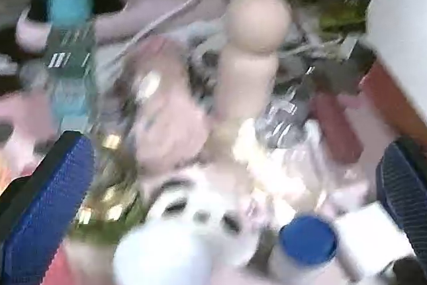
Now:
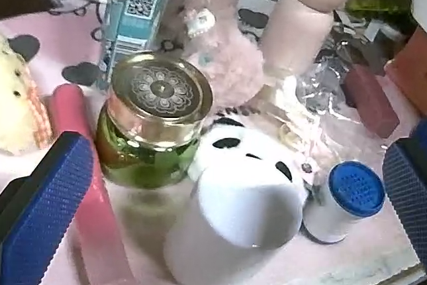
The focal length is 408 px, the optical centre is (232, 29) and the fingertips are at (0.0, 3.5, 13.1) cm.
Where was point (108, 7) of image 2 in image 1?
[52, 91]
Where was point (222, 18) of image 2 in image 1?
[168, 77]
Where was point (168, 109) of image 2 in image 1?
[103, 183]
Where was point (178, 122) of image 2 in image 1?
[117, 192]
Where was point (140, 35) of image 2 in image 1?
[79, 115]
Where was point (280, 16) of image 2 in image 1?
[224, 66]
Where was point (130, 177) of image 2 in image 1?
[87, 241]
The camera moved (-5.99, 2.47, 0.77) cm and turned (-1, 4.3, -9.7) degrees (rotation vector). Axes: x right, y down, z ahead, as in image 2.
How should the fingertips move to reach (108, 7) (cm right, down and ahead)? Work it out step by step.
Same point in image 1: (52, 91)
Lens distortion: too large to triangulate
Depth by eye ~ 18.8 cm
Right of the camera ~ -5.9 cm
Down from the camera ~ -1.0 cm
Offset = (right, down, depth) - fingertips = (-5.9, -1.0, 18.8) - (0.0, 3.5, 13.1) = (-5.9, -4.5, 5.7) cm
Between the fingers? no
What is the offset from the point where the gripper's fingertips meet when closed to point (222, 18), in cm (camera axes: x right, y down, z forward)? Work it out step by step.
Same point in image 1: (168, 77)
Lens distortion: small
Without the rotation = (168, 77) rotated by (1, -4.3, 9.7) degrees = (130, 56)
Disparity in x = 130 - 222 = -92 px
Pixels from centre = 130 - 232 = -102 px
Depth = (focal length * move right - pixels from centre * move ahead) / disparity = (408 * (-5.99) - (-102) * 0.77) / (-92) = (-2443.92 - (-78.54)) / (-92) = -2365.38 / (-92) = 25.7 cm
Right of the camera = (x - centre x) * depth / focal length = (222 - 232) * 25.7 / 408 = -0.6 cm
Down from the camera = (y - centre y) * depth / focal length = (18 - 29) * 25.7 / 408 = -0.7 cm
Offset = (right, down, depth) - fingertips = (-0.6, -0.7, 25.7) - (0.0, 3.5, 13.1) = (-0.6, -4.2, 12.6) cm
Between the fingers? no
